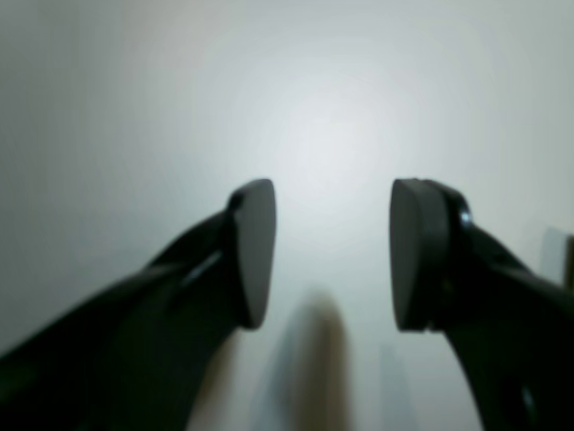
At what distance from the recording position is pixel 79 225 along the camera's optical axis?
0.155m

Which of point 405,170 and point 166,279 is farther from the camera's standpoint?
point 405,170

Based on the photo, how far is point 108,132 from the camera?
17.1 centimetres

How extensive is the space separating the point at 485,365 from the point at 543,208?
0.494 ft

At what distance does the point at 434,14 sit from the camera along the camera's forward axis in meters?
0.221

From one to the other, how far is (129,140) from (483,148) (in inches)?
7.11

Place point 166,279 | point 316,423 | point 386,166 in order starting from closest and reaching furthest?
point 166,279
point 316,423
point 386,166

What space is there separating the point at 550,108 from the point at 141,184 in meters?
0.238

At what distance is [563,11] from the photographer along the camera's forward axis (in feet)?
0.783

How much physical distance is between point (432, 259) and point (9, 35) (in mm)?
214

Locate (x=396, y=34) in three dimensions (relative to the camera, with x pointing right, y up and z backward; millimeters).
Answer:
(67, 110, -212)

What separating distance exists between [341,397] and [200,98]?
0.150 m

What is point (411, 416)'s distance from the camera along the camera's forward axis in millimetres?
138

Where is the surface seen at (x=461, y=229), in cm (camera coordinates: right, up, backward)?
(4.0, -0.3, -7.7)

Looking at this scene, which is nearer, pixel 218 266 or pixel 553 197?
pixel 218 266

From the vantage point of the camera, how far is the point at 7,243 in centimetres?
15.0

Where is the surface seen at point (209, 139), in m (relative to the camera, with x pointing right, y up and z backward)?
(-0.035, 0.035, -0.174)

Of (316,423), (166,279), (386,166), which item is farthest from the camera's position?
(386,166)

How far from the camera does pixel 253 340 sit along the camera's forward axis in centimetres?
14.5

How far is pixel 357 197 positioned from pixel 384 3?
136 millimetres

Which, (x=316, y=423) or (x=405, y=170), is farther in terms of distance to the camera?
(x=405, y=170)

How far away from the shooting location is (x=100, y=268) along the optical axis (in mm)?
149

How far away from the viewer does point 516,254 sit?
16.8cm
